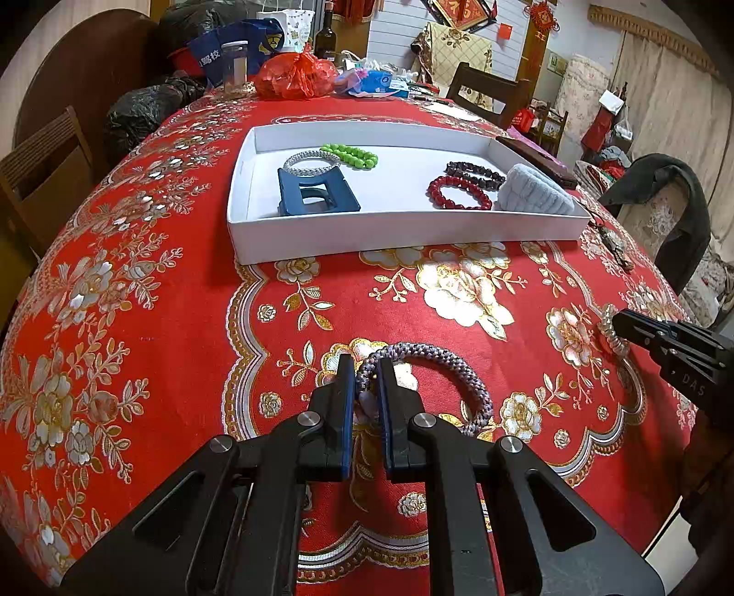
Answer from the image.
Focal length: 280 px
> Please compute the straight-line distance between the spot at pixel [136, 283] and the spot at pixel [456, 238]. Use centimeters. Round it.
23
> The spot at pixel [456, 238] or the spot at pixel [215, 268], which one's closer?
spot at pixel [215, 268]
> Looking at this photo, what's the depth of the spot at pixel [322, 77]? Use centimeters. Round it.
53
> Check whether the distance from the camera to the spot at pixel [184, 179] is below 45 cm. Return a boolean.
true
> Tell me: the spot at pixel [136, 283] or the spot at pixel [576, 227], which is nearer the camera?
spot at pixel [136, 283]
> I want to know how far the spot at pixel [282, 192] is from the camera. Use centimeters. Round it.
17
> From the spot at pixel [322, 77], how far is the spot at pixel [576, 227]? Use centimeters. Round it.
65
